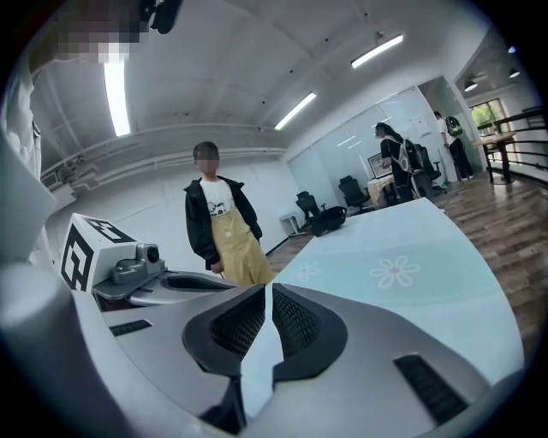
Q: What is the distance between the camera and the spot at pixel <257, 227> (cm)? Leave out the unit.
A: 103.7
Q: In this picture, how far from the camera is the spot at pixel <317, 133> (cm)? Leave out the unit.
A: 313.6
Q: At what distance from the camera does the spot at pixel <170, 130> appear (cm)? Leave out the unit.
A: 188.8
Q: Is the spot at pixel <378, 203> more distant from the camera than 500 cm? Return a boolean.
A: False
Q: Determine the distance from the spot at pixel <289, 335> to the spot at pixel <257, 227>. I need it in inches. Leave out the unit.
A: 38.2
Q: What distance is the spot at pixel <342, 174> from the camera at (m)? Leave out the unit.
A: 3.133
